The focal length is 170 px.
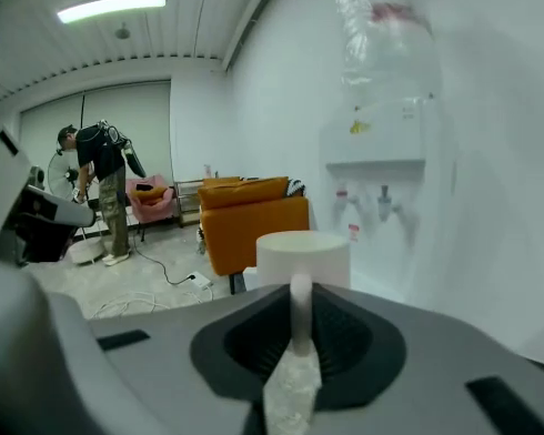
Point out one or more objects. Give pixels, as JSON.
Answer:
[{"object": "clear bottle", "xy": [384, 14]}, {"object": "white water dispenser", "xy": [379, 169]}]

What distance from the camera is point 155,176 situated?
2587 millimetres

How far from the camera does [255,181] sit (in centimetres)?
99.4

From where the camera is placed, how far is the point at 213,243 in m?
0.928

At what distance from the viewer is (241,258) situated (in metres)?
1.021

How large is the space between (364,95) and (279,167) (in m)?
1.108

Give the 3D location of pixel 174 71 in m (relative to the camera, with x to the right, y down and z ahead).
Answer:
(-1.867, -2.538, 2.241)

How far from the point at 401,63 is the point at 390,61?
0.97 inches

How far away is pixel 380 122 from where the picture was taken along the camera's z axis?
230mm

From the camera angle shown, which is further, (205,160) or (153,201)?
(205,160)

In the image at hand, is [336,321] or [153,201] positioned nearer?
[336,321]

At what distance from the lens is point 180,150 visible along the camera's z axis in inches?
102.74

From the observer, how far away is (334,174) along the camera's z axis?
388 mm

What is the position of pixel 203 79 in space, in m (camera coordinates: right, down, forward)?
(-1.351, -2.475, 2.460)

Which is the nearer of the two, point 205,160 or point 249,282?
point 249,282

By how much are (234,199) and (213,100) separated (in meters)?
2.749

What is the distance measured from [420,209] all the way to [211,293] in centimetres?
119.3

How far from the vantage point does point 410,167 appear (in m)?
0.212
